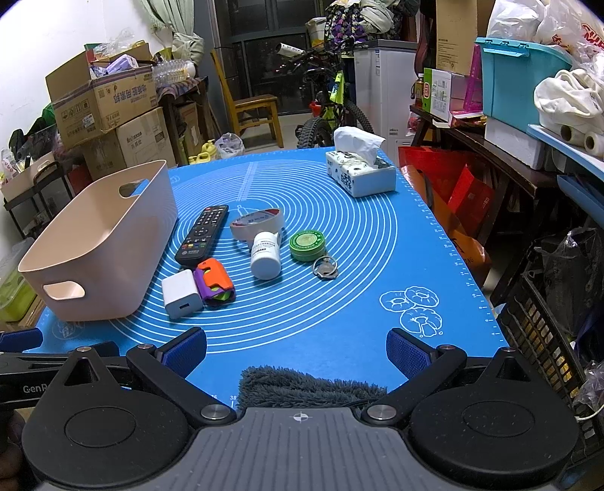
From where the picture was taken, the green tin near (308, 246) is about 37.3 cm away.
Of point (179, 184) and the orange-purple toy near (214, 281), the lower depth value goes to the orange-purple toy near (214, 281).
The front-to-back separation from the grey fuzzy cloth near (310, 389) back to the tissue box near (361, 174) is 23.7 cm.
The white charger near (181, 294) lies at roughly 31.7 cm from the camera.
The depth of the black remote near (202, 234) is 42.1 cm.
